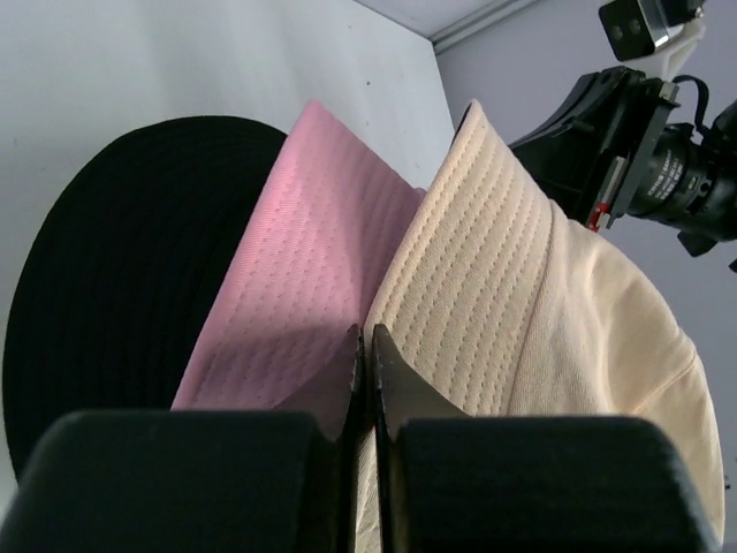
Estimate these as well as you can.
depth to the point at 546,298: 17.8 cm
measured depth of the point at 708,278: 71.8 cm
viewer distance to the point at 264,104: 42.9 cm
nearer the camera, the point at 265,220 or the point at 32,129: The point at 265,220
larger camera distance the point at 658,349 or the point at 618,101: The point at 618,101
